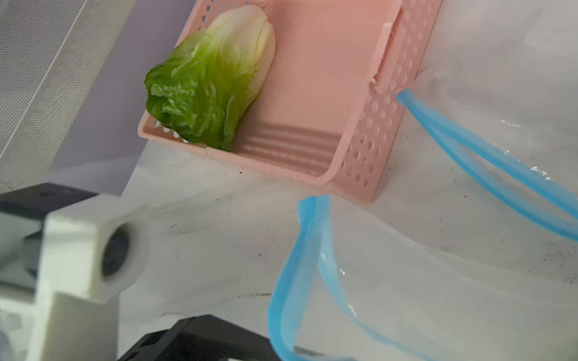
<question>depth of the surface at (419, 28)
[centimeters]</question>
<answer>39.9</answer>
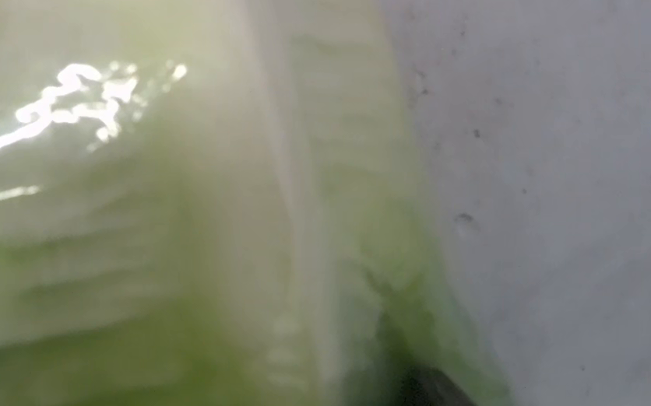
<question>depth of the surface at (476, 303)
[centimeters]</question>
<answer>12.6</answer>
